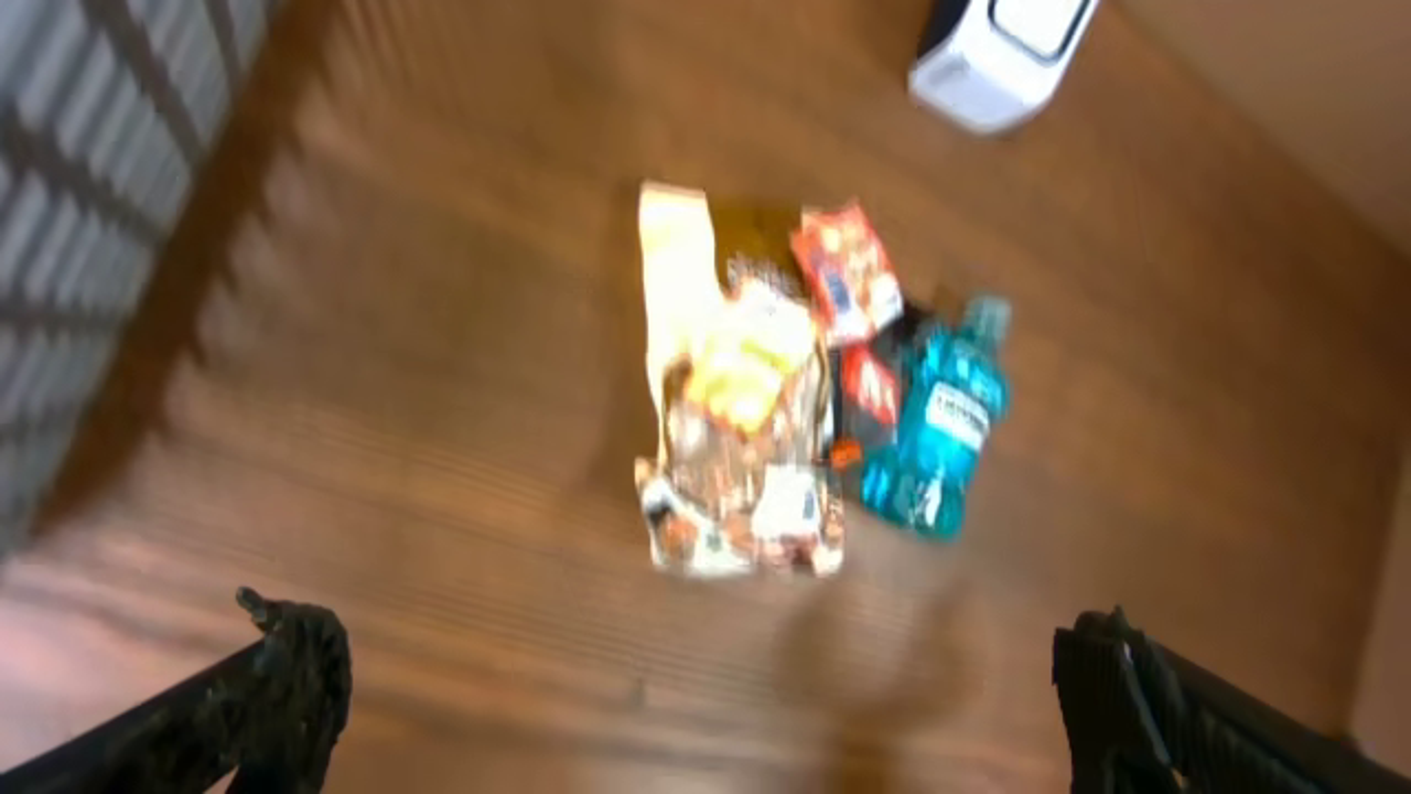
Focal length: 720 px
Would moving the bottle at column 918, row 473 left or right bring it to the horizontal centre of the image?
left
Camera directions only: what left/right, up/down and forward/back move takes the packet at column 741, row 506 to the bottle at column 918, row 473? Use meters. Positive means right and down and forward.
0.12, -0.01, 0.05
